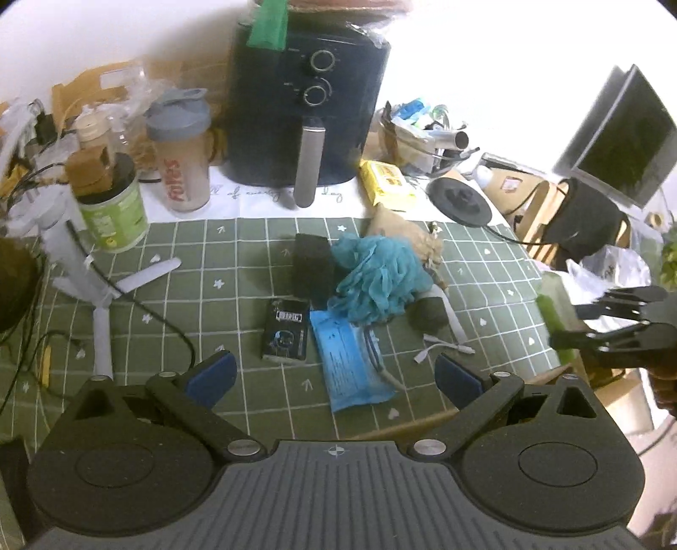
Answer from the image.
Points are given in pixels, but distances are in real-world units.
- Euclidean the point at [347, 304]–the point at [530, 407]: 289mm
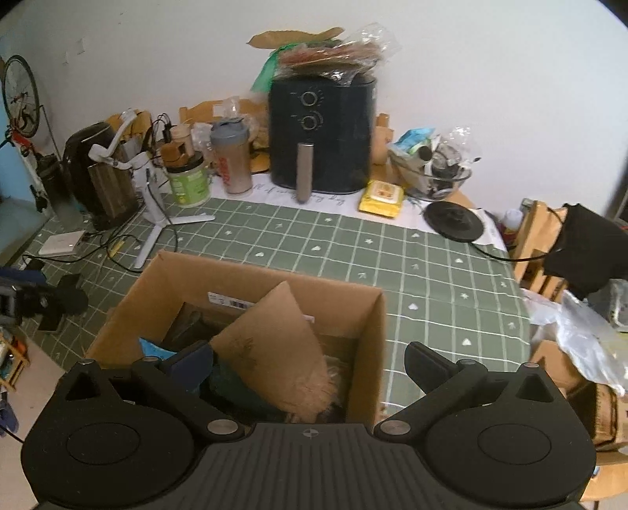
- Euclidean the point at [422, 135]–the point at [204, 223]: 548mm
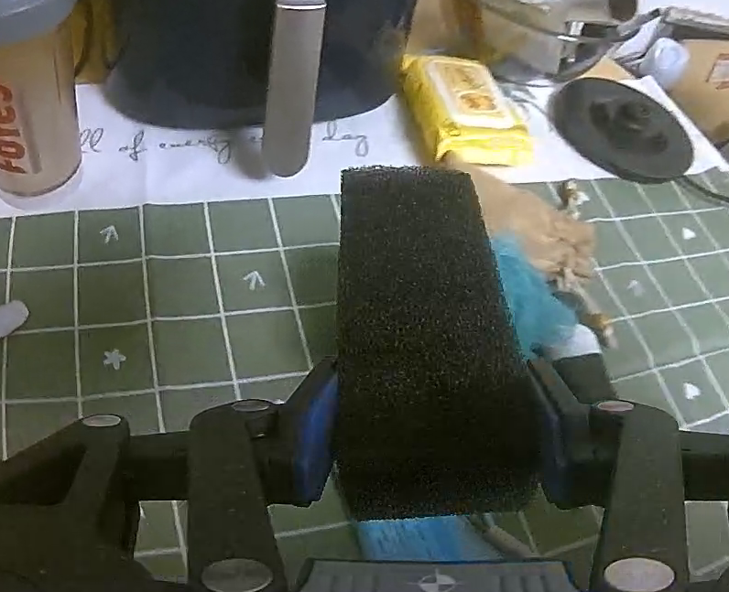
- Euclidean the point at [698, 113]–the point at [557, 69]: 640mm
